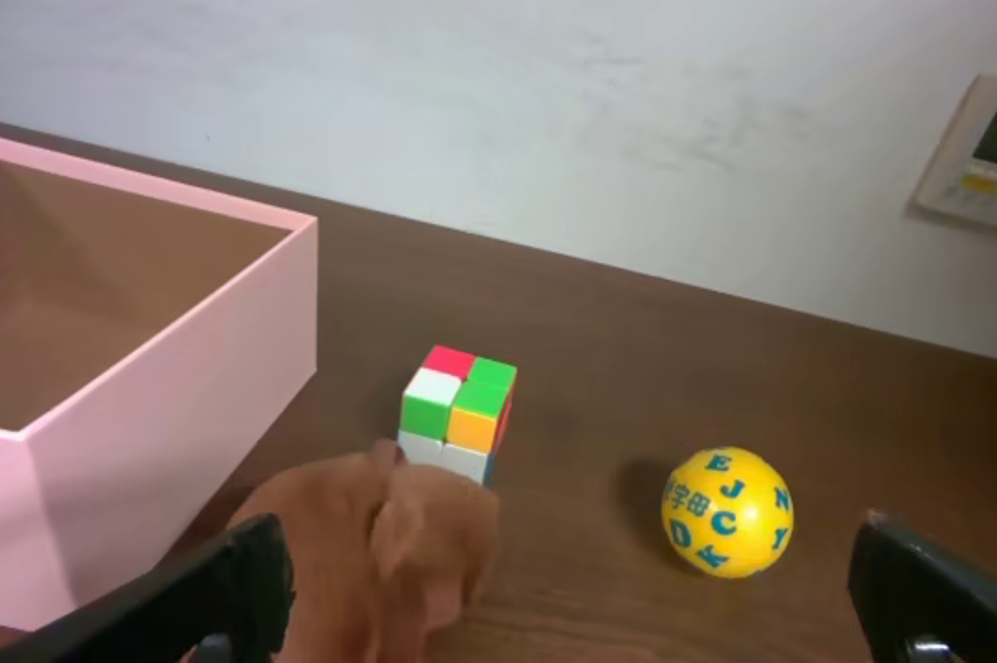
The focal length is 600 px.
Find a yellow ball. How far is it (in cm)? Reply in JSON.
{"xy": [725, 497], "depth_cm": 28.1}
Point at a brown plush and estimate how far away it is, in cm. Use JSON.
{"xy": [388, 521], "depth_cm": 21.0}
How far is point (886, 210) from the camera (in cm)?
59.5
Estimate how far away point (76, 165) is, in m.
0.326
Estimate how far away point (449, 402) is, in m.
0.302
